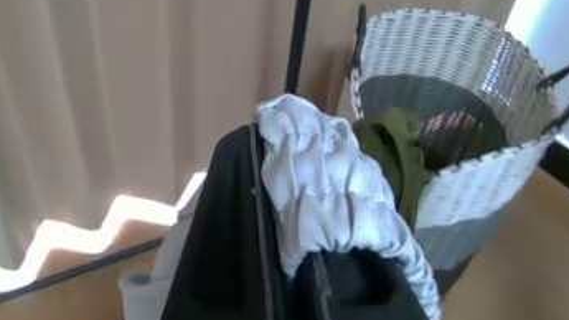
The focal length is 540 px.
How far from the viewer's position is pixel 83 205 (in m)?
1.027

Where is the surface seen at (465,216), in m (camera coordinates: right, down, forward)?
(0.272, 0.086, 0.850)

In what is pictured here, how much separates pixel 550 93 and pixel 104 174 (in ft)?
2.633

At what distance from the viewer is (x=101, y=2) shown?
82.7cm

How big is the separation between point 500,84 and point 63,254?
93.8 centimetres

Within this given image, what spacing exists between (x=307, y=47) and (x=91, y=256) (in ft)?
2.034

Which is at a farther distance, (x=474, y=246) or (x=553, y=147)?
(x=553, y=147)

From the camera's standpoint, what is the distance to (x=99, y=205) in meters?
1.060

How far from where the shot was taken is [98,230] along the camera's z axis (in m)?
1.090

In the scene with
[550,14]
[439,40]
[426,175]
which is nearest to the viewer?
[426,175]

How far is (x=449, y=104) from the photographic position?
47.27 inches

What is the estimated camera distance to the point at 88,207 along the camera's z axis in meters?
1.034

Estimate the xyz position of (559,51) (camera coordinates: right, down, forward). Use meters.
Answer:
(0.676, -0.269, 1.408)

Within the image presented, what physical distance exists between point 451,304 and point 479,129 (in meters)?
0.363

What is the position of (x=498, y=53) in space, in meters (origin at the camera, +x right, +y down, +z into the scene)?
(0.415, -0.210, 1.103)

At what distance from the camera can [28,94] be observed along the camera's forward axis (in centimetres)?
83.4

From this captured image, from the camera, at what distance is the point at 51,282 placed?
1.004m

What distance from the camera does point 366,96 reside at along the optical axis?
112.3cm

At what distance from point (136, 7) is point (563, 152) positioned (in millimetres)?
1133

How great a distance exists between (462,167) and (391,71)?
439 millimetres

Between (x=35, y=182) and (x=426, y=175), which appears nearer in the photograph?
(x=426, y=175)

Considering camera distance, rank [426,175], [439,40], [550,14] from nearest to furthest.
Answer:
[426,175]
[439,40]
[550,14]
